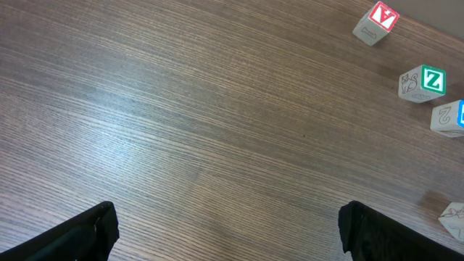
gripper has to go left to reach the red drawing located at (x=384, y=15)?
no
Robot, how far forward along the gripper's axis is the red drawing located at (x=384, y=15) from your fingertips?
Estimated 0.226 m.
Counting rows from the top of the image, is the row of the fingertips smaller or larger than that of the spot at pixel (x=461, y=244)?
The row number is smaller for the fingertips.
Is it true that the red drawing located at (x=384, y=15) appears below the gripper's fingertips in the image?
No.
